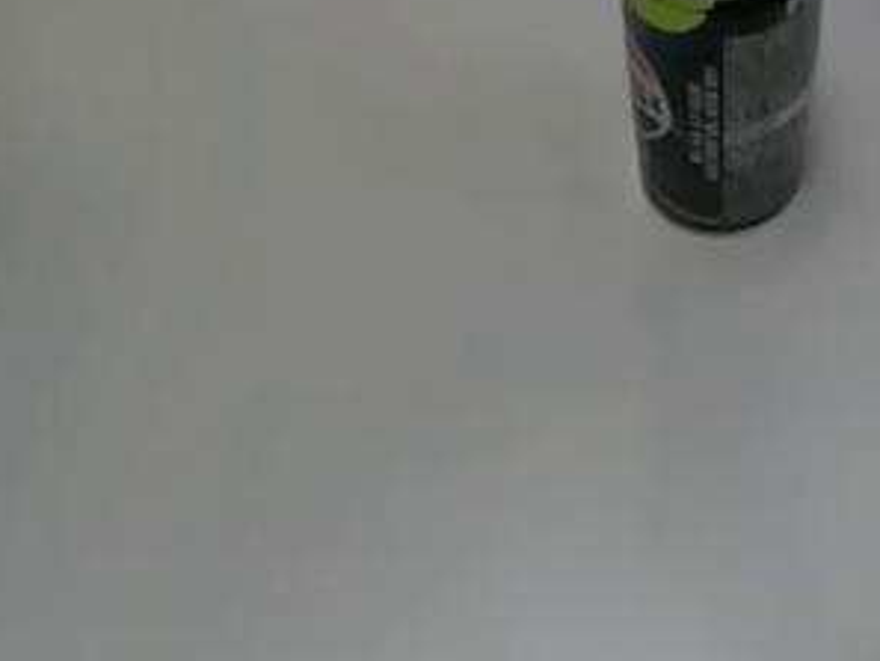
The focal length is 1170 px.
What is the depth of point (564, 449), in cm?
33.6
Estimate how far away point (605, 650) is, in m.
0.309
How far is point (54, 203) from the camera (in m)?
0.392
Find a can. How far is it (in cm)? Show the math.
Position in the image: (721, 34)
Edge pixels: (626, 38), (819, 38)
Apparent size = 819 − 626 = 193 px
Actual size ≈ 5.0 cm
Depth = focal length × actual size / apparent size = 1170 × 5.0 / 193 = 30.3 cm
